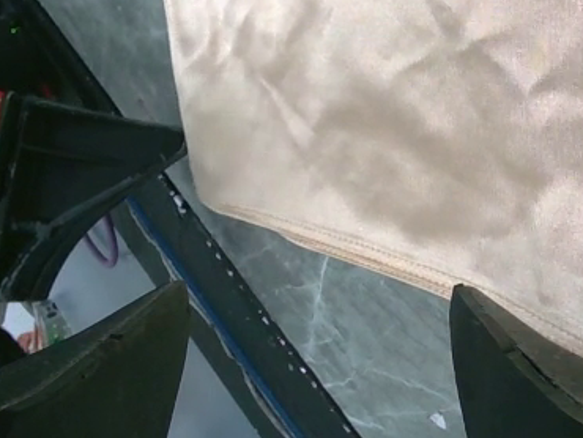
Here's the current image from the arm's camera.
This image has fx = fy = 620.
<question>Quick sanity check: is the shiny peach-orange satin napkin at (x=454, y=60) closer than 5 cm to the end effector tips? (Y/N)</question>
<answer>N.</answer>
